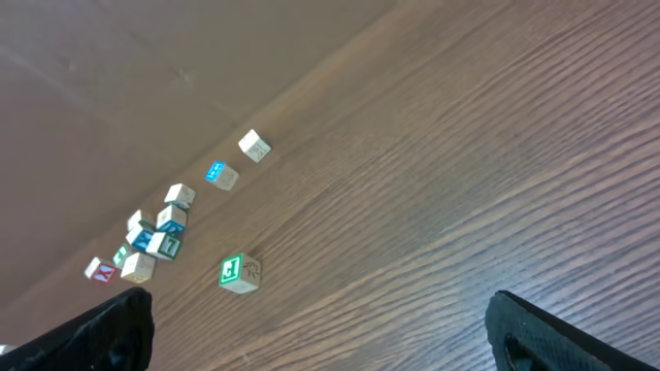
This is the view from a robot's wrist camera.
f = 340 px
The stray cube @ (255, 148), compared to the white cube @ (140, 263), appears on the right side in the image.
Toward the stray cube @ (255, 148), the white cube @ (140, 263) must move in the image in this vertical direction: up.
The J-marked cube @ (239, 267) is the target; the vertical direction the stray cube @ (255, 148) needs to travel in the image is down.
